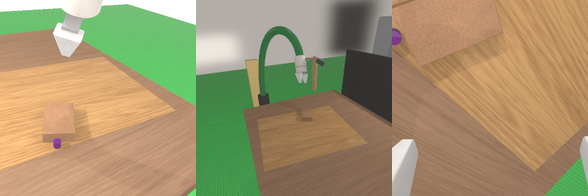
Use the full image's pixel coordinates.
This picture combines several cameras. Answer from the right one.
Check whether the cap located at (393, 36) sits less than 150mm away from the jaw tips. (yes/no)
No.
